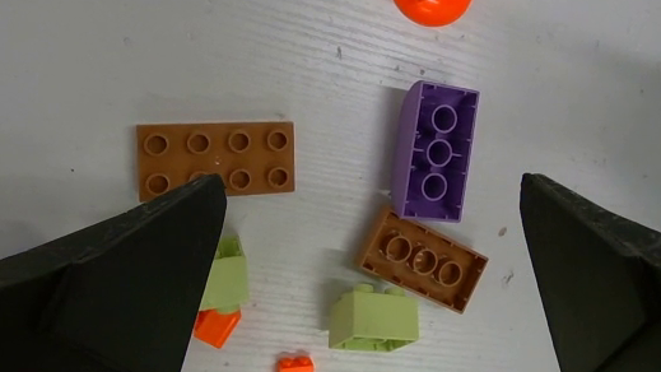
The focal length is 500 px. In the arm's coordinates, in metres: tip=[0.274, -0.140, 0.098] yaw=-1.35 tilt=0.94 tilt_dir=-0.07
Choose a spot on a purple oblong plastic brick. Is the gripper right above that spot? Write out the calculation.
Purple oblong plastic brick: at (437, 120)
Where the gripper would land: (306, 164)
Error right in the image ≈ 0.061 m
Error up in the image ≈ 0.020 m
Image right, in the arm's axes = (cos(yaw), sin(yaw)) = (cos(-1.35), sin(-1.35)) = (0.219, -0.976)
Image up, in the arm's axes = (-sin(yaw), cos(yaw)) = (0.976, 0.219)
Move = error right × image right + error up × image up = 0.061 × (0.219, -0.976) + 0.020 × (0.976, 0.219) = (0.033, -0.055) m
Target = tip + move = (0.274, -0.140) + (0.033, -0.055) = (0.307, -0.195) m
Distance to move = √(0.033² + (-0.055)²) = 0.064 m
Lined up (within 0.02 m)? 0.064 ≥ 0.02, so no
